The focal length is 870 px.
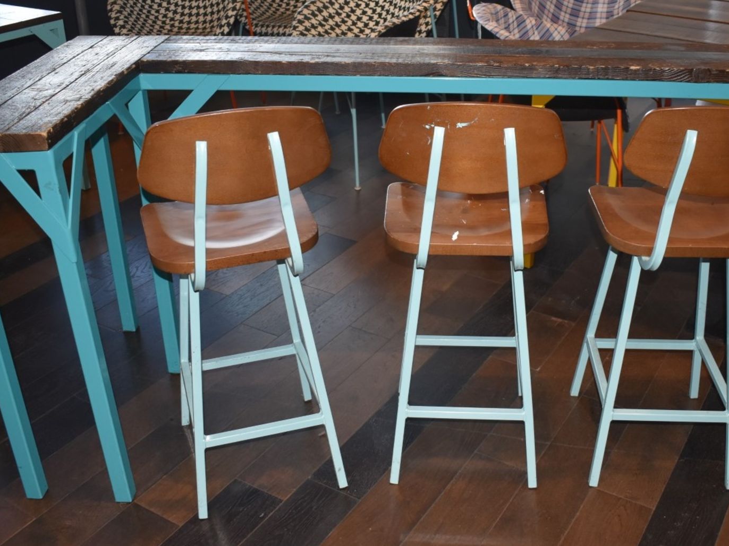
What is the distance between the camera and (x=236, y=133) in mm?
1773

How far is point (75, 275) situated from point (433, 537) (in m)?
0.98

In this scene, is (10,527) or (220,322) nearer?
(10,527)

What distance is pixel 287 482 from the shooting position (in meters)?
2.18

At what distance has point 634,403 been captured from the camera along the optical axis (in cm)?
242

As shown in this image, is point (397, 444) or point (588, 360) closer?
point (397, 444)

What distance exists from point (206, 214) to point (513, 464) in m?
0.99

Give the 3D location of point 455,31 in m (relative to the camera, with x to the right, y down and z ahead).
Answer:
(0.55, -1.46, 5.20)

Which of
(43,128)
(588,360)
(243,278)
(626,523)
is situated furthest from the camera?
(243,278)

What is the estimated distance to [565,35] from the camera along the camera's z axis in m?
4.01

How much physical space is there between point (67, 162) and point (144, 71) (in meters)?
2.18

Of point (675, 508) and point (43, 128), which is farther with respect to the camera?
point (675, 508)

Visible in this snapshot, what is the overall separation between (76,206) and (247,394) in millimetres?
881

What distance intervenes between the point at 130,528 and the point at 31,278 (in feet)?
4.69

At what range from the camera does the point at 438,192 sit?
2143 millimetres

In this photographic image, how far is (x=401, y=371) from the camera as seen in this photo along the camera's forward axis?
2.11 metres

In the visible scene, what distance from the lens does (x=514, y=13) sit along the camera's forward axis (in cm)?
363

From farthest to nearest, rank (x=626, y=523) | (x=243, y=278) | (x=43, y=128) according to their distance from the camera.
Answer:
(x=243, y=278)
(x=626, y=523)
(x=43, y=128)

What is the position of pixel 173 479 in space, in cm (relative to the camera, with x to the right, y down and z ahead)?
(-48, 52, 220)

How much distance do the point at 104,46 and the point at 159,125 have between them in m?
0.75

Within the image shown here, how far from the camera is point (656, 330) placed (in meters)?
2.76

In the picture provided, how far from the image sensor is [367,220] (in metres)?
3.59

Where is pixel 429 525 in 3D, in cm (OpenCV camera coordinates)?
(15, 59, 203)
